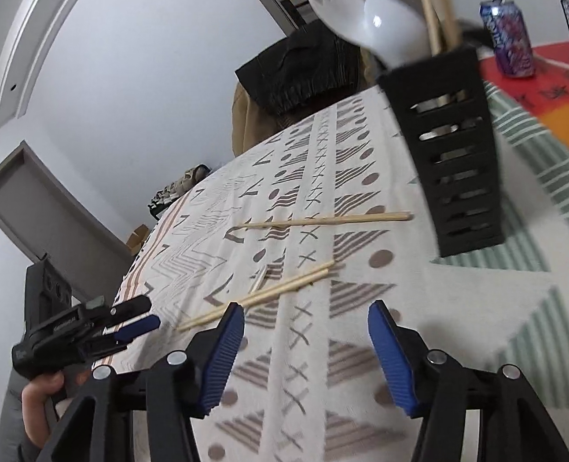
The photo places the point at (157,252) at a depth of 45.8 centimeters.
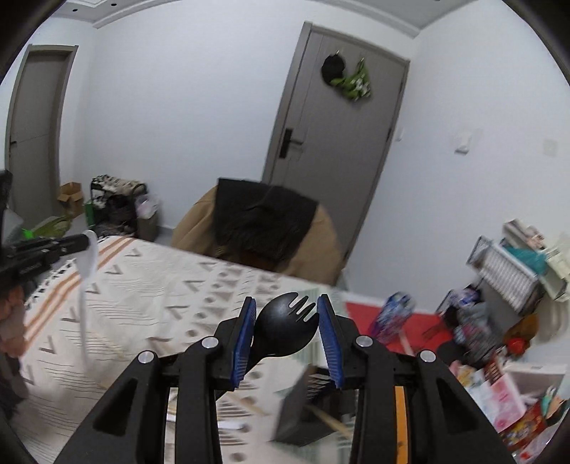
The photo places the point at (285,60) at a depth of 117.5 centimeters.
